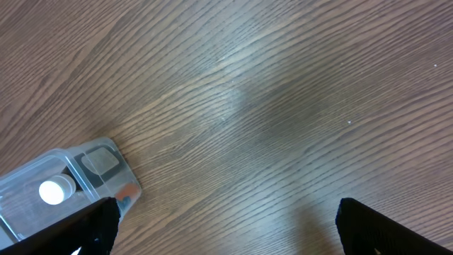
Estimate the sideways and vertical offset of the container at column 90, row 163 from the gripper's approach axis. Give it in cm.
17.8 centimetres left, 9.8 centimetres down
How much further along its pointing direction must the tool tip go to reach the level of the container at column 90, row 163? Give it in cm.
about 18.1 centimetres
